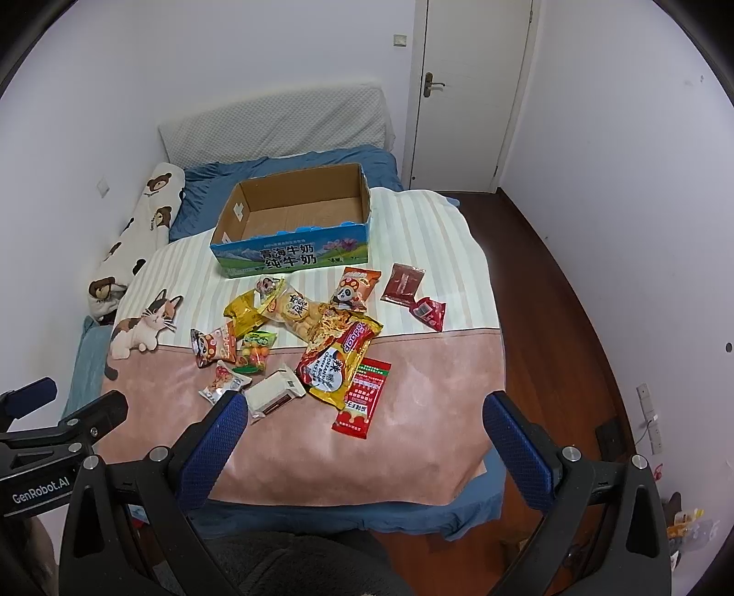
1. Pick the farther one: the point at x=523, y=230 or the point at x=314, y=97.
I think the point at x=523, y=230.
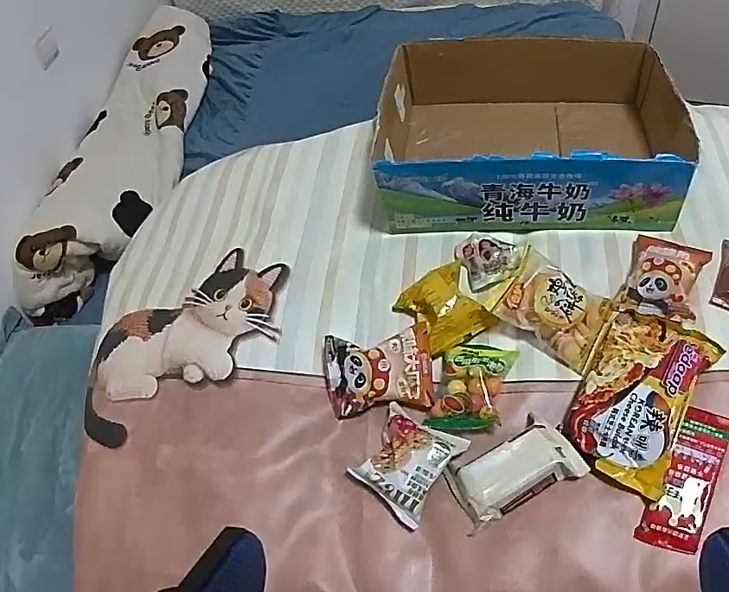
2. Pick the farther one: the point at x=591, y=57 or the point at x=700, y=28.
I think the point at x=700, y=28.
